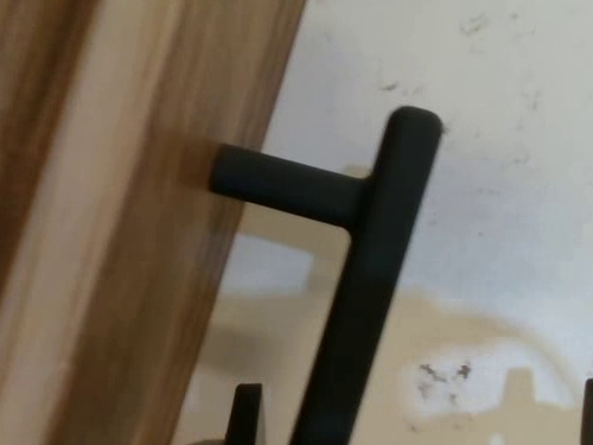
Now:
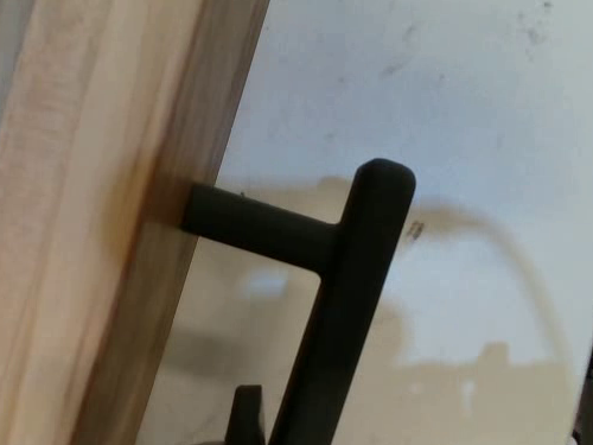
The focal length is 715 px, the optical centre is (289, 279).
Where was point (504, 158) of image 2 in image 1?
out of view
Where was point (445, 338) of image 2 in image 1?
out of view
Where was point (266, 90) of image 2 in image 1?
out of view
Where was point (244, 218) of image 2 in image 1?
moved
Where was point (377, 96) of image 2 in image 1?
out of view
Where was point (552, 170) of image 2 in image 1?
out of view
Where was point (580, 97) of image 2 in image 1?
out of view
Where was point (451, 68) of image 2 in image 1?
out of view
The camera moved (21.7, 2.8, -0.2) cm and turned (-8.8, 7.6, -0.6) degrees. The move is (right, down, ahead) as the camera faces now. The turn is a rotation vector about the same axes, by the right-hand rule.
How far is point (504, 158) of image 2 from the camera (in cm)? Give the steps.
In image 1: out of view, so can't triangulate
Depth by eye ≈ 25.1 cm
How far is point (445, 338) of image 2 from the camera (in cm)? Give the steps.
In image 1: out of view, so can't triangulate
Depth by eye ≈ 25.6 cm
